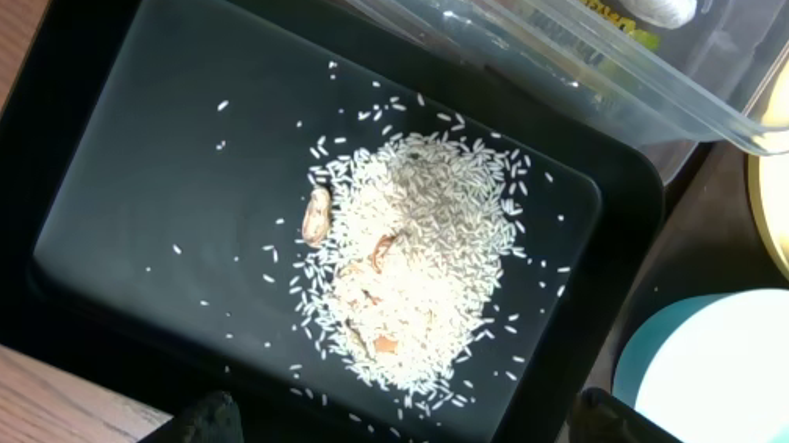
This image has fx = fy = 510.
1. Right or left: which way to slide the gripper toward the black tray near (64, 298)?
Left!
2. How much more forward travel do the fingers need to be level with the black tray near (64, 298)? Give it in inches. Roughly is fine.
Estimated 5 inches.
